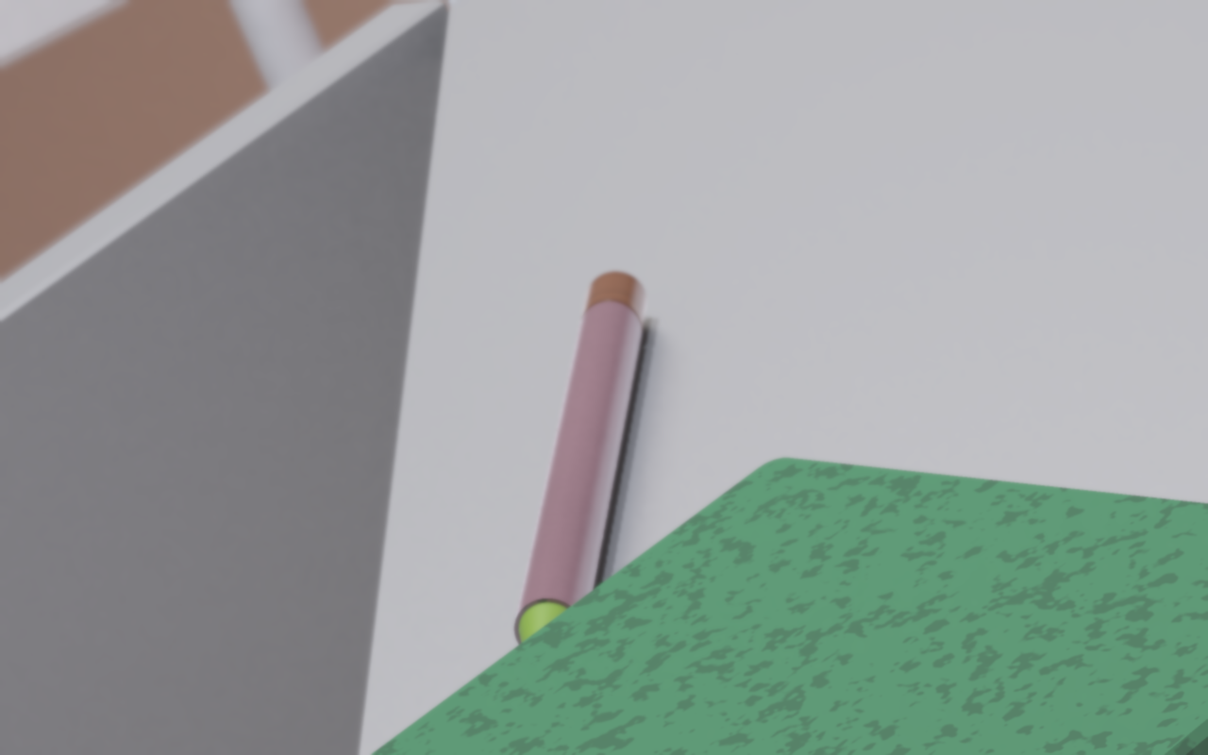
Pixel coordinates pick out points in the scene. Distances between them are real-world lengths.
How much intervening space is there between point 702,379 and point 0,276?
3.445 meters

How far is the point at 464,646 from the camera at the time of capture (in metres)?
0.681

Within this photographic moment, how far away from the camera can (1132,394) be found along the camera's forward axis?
0.671 m

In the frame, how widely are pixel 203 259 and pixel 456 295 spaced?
122 mm

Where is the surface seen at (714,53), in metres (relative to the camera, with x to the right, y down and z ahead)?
(0.018, -0.054, 0.865)

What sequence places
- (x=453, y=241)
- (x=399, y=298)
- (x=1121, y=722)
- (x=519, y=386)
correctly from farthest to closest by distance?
(x=399, y=298) > (x=453, y=241) > (x=519, y=386) > (x=1121, y=722)

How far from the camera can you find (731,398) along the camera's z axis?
72.3 centimetres

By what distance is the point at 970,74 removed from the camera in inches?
31.75

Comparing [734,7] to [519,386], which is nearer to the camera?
[519,386]

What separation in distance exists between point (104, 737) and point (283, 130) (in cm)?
11.4

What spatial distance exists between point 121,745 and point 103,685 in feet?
0.037

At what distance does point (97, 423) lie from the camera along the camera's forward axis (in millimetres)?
901

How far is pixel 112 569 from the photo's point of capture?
903 mm

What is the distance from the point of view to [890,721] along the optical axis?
0.554m

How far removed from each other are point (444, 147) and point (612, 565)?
201mm

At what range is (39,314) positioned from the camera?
893 millimetres

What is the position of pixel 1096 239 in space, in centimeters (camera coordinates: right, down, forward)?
(6.8, -1.9, 72.4)

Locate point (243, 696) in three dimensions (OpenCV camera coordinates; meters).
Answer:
(-0.064, 0.057, 0.923)

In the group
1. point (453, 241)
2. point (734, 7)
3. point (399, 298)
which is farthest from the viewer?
point (399, 298)

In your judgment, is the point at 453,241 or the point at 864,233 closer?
the point at 864,233

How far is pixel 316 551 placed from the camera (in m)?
0.935

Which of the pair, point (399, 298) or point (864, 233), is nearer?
point (864, 233)

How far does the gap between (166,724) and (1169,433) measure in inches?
11.83
